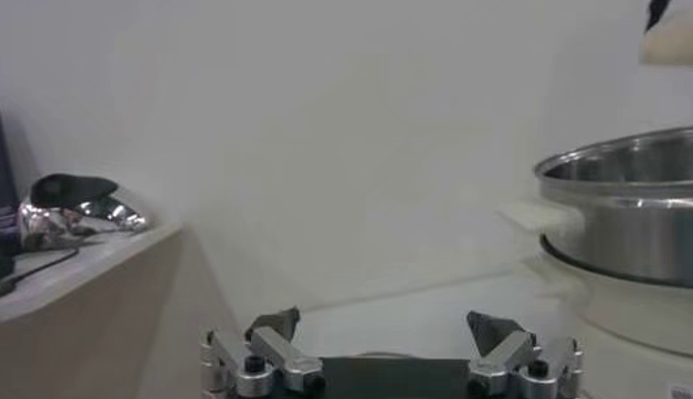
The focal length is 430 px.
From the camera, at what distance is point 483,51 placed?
669 mm

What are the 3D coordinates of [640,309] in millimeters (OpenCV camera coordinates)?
(219, 82, 305)

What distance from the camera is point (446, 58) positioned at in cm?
67.3

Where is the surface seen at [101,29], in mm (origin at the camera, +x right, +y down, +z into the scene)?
(-385, -267, 700)

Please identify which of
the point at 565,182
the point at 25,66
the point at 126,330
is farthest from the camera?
the point at 126,330

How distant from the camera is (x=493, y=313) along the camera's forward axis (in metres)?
0.60

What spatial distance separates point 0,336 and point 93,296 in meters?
0.20

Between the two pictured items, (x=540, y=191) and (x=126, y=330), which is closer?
(x=540, y=191)

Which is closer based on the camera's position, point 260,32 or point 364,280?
point 260,32

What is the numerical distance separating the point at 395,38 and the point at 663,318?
52.9 centimetres

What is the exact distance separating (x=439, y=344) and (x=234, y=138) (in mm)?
450

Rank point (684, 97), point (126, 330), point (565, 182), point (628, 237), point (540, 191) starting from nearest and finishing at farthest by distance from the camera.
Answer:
point (628, 237), point (565, 182), point (540, 191), point (684, 97), point (126, 330)

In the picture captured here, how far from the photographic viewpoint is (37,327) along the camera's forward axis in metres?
0.80

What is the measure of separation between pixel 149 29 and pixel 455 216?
1.881 feet

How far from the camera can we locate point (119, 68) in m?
0.71

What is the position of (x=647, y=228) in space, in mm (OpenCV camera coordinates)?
(208, 20, 284)

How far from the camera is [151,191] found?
738 mm

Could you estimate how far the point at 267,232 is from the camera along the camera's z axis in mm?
737

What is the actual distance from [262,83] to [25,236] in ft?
1.41

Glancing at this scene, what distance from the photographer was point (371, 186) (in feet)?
2.34

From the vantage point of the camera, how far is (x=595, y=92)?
2.193ft

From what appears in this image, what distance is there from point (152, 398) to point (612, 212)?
838mm

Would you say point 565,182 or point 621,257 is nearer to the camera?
point 621,257
